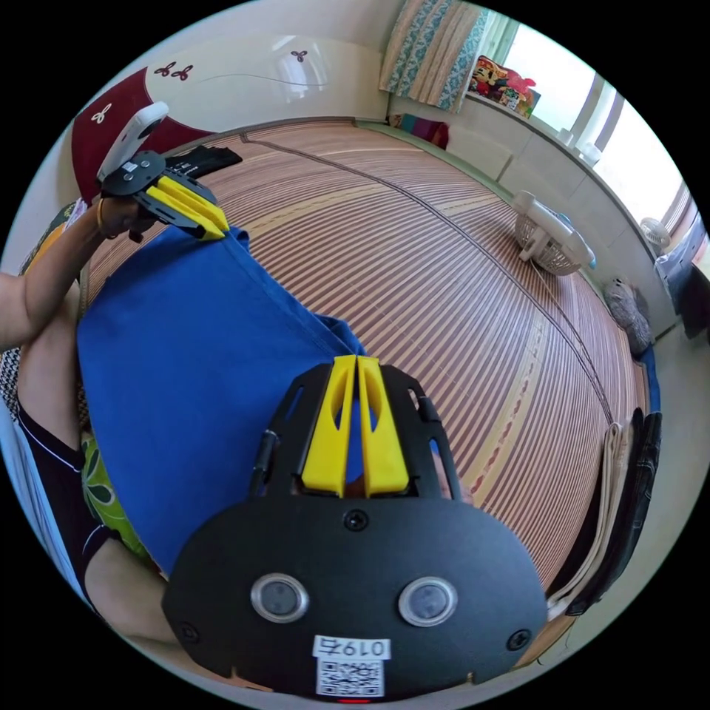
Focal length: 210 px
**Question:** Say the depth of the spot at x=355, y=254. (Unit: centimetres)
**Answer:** About 35 centimetres

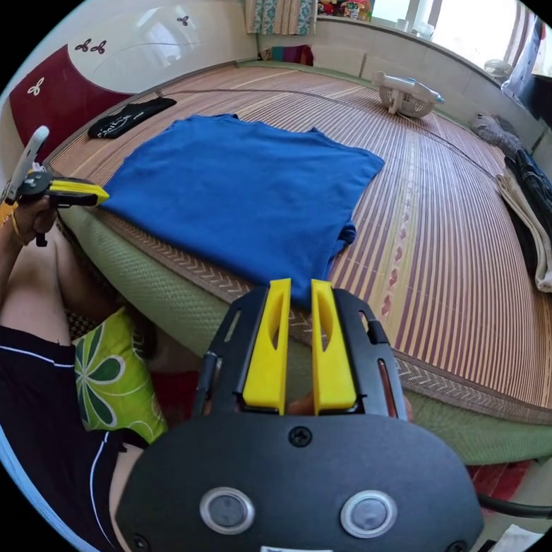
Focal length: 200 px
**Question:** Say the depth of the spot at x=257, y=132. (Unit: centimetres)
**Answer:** About 46 centimetres

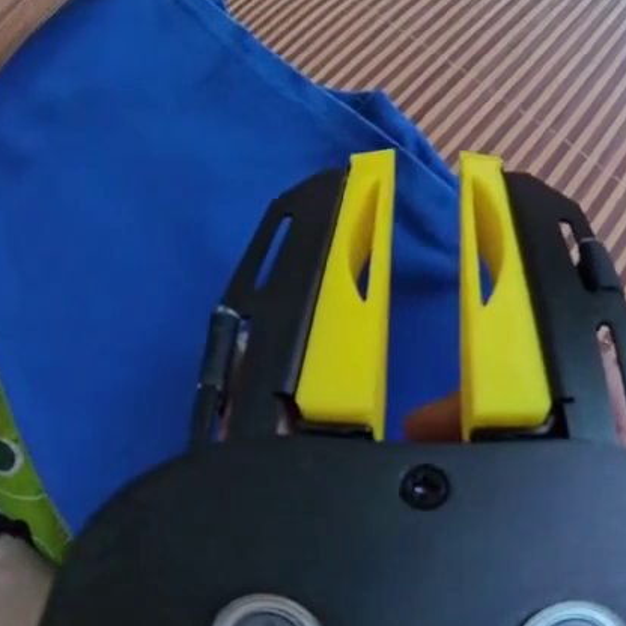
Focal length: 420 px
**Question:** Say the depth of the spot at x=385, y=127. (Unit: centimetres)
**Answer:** About 27 centimetres

